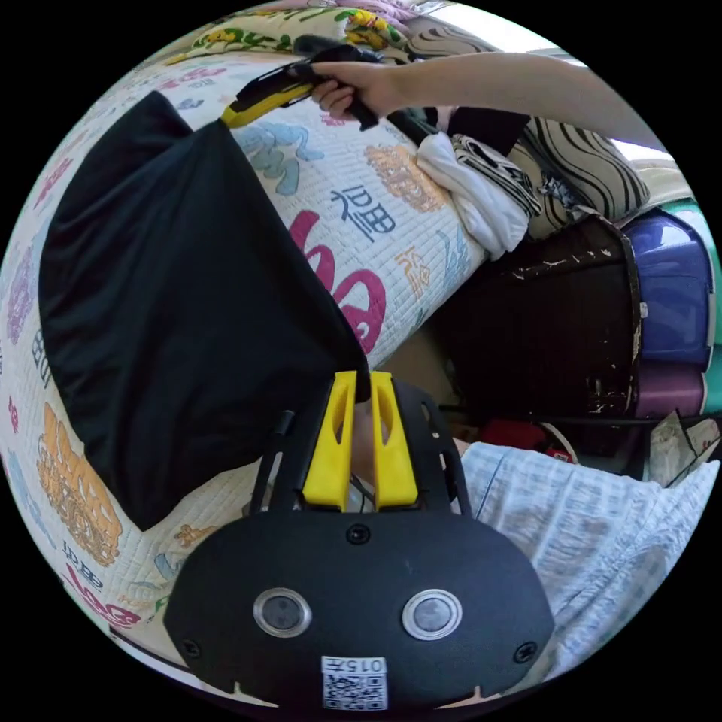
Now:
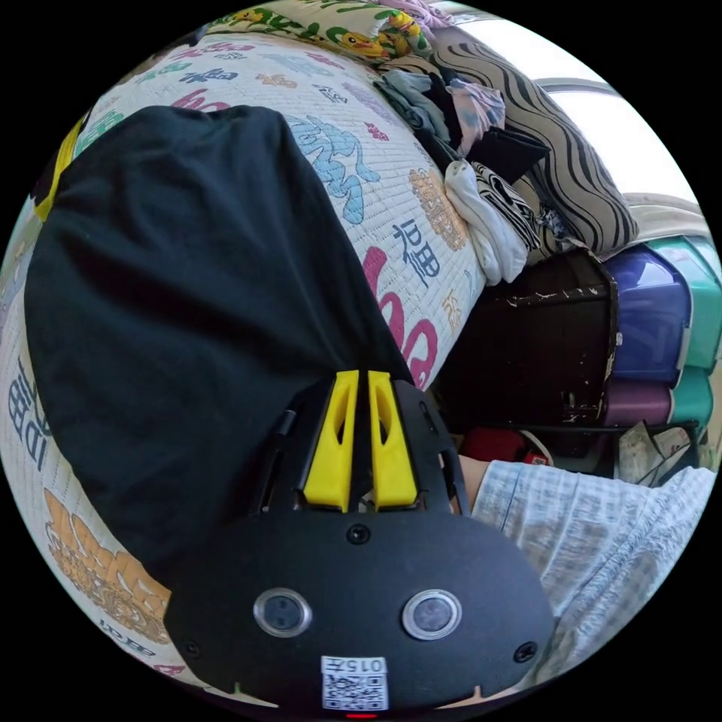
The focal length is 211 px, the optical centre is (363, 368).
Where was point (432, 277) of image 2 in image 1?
[383, 233]
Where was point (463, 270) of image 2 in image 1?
[435, 230]
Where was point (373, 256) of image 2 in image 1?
[304, 218]
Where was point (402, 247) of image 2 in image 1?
[342, 208]
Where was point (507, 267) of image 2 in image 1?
[503, 233]
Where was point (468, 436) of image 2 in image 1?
[484, 429]
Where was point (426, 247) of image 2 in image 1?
[378, 208]
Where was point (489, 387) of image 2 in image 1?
[505, 374]
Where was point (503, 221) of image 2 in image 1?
[489, 184]
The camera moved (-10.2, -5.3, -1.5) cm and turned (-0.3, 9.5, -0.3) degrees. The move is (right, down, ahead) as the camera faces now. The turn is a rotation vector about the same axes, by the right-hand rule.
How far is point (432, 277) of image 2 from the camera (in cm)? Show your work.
Match in image 1: (383, 233)
Lens distortion: too large to triangulate
Depth by eye ≈ 24.9 cm
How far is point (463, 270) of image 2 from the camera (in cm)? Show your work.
Match in image 1: (435, 230)
Lens distortion: too large to triangulate
Depth by eye ≈ 31.4 cm
